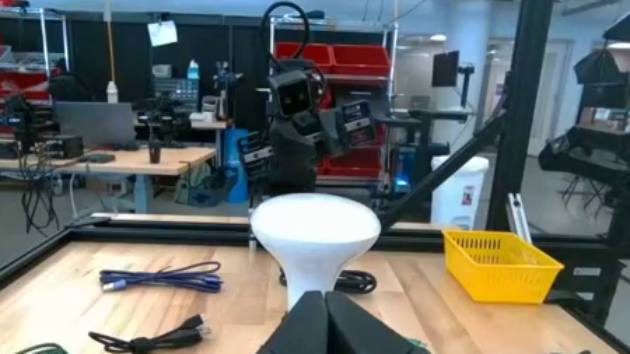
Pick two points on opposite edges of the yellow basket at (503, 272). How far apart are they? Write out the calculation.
Physical span ≈ 15.0 cm
Edges: (447, 265), (561, 270)
Span in the image = √((561 − 447)² + (270 − 265)²) = 114 px
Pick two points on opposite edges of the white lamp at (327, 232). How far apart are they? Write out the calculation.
Physical span ≈ 8.0 cm
Edges: (273, 257), (371, 213)
Span in the image = √((371 − 273)² + (257 − 213)²) = 107 px
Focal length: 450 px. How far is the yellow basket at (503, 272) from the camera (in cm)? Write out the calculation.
Depth = focal length × physical span ÷ span in the image = 450 × 15.0 ÷ 114 = 59.2 cm
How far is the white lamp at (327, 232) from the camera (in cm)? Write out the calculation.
Depth = focal length × physical span ÷ span in the image = 450 × 8.0 ÷ 107 = 33.6 cm
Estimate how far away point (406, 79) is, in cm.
434.7
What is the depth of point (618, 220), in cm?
78.0
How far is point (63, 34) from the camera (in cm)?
438.0
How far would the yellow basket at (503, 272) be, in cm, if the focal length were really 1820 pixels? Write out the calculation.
Depth = focal length × physical span ÷ span in the image = 1820 × 15.0 ÷ 114 = 239.5 cm
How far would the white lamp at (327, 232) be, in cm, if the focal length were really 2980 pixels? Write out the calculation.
Depth = focal length × physical span ÷ span in the image = 2980 × 8.0 ÷ 107 = 222.8 cm
